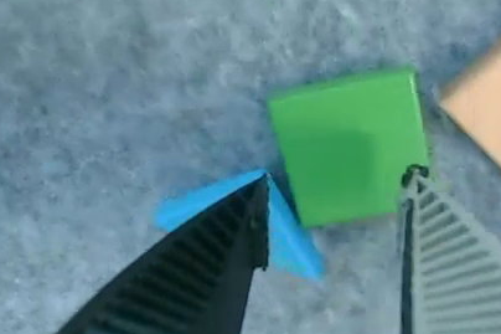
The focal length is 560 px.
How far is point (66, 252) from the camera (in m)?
0.167
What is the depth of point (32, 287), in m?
0.173
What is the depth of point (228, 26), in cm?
13.9
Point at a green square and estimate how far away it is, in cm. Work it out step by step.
Location: (347, 140)
Edge pixels: (283, 161), (425, 132)
Size in pixels = sqrt((425 - 283)^2 + (161 - 132)^2) = 145 px
True size: about 3.5 cm
Depth = focal length * true size / size in pixels = 560 * 3.5 / 145 = 13.5 cm
